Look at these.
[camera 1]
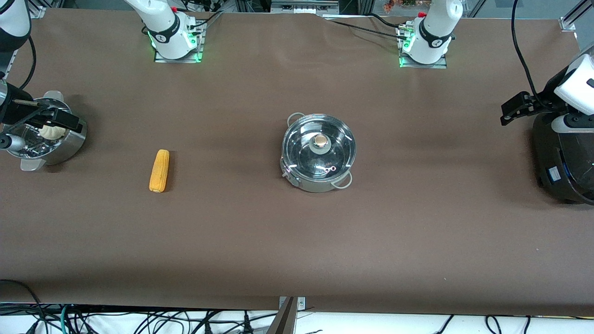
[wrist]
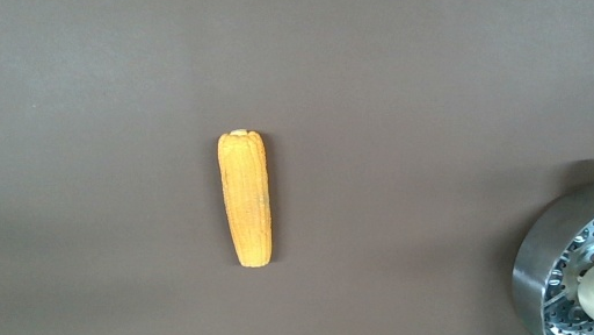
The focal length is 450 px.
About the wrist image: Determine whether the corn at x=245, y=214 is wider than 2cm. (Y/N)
Y
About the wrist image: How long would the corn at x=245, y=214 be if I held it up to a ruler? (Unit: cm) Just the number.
15.6
